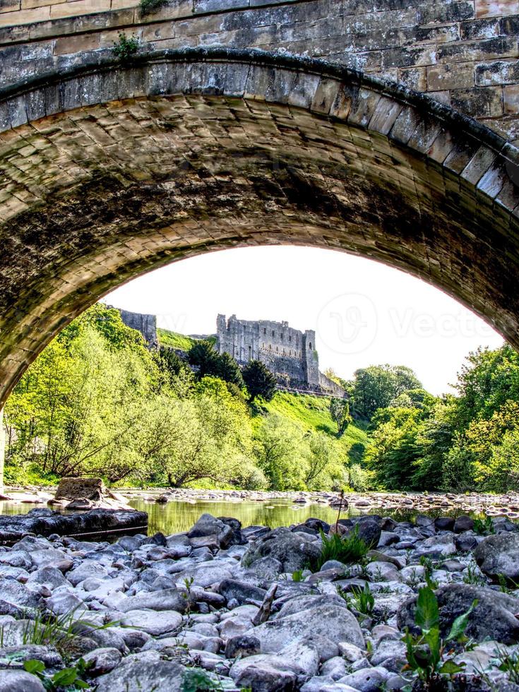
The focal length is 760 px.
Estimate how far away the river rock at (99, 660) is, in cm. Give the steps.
Edge pixels: (83, 666), (122, 654)
Real size ≈ 14.2 cm
Size in the image = √((122 - 83)² + (666 - 654)²) = 41 px
Depth = focal length · real size / size in the image = 760 · 14.2 / 41 = 263.2 cm
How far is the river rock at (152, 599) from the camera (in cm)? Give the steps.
Edge pixels: (118, 602), (189, 603)
Real size ≈ 35.0 cm
Size in the image = √((189 - 118)² + (603 - 602)²) = 71 px
Depth = focal length · real size / size in the image = 760 · 35.0 / 71 = 374.6 cm
